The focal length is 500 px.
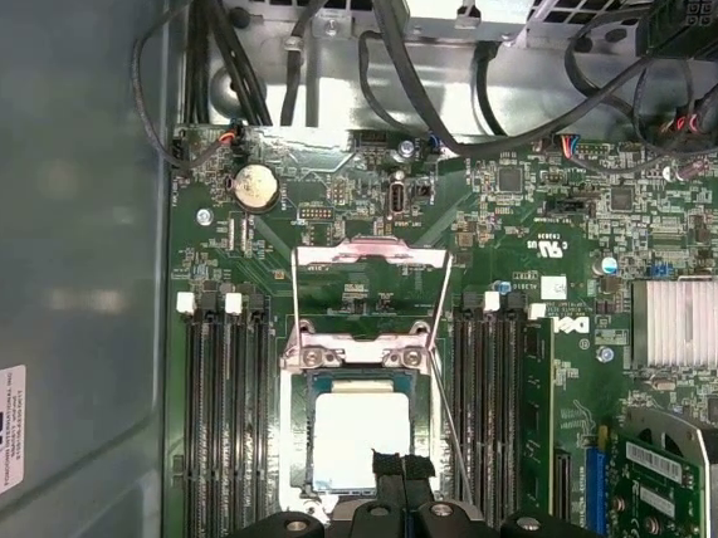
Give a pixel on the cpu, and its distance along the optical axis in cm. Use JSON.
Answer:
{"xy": [360, 436], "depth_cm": 22.5}

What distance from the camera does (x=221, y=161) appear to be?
0.239 metres

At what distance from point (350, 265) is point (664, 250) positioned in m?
0.160

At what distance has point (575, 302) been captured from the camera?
24.4 centimetres

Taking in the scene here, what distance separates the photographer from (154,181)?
22.2cm

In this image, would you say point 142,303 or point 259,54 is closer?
point 142,303

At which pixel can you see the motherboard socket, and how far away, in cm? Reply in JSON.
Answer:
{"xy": [302, 411], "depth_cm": 23.1}

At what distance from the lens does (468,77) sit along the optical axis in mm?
262

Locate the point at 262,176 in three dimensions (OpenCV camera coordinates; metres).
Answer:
(-0.045, -0.043, 0.233)

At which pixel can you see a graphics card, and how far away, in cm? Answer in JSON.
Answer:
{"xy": [677, 482], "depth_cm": 18.0}

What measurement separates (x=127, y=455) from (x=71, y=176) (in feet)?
0.358

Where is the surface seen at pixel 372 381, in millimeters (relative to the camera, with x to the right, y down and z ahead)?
(6, 52, 229)

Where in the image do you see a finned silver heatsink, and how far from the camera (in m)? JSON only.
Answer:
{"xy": [683, 321], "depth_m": 0.232}

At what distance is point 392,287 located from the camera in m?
0.239

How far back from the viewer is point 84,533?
16.0 centimetres

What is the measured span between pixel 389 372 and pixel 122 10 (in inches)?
7.12

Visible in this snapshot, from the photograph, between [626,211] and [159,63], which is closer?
[159,63]

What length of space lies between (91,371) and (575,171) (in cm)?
23.0

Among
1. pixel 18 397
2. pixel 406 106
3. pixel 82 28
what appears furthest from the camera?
pixel 406 106

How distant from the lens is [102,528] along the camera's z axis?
0.173 metres

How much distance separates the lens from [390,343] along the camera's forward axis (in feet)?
0.761
